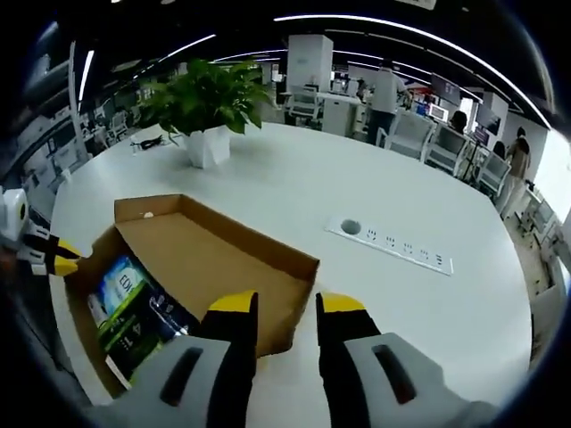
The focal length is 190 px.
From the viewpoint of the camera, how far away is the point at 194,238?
282 millimetres

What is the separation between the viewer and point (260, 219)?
0.367m

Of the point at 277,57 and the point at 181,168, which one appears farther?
the point at 277,57

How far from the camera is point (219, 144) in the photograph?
1.681 ft

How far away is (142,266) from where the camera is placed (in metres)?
0.213

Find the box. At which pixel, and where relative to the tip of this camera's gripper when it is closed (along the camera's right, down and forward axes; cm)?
(193,268), offset (-12.8, 1.7, 8.0)

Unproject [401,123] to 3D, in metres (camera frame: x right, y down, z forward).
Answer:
(1.142, -0.866, 1.459)

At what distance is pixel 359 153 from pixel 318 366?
26.76 inches

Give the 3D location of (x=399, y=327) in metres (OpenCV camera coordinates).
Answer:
(0.164, 0.170, 0.198)

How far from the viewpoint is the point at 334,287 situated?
25.9 centimetres

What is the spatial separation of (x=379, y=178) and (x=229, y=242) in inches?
18.05

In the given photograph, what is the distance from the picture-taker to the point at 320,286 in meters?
0.261

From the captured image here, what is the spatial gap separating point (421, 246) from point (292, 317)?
0.313m

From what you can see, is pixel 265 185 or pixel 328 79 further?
pixel 328 79

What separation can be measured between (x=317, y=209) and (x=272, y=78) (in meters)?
5.967

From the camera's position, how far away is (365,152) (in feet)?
2.214

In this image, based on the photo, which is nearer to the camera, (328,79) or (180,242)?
(180,242)

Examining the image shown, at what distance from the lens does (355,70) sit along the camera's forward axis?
432.4 centimetres
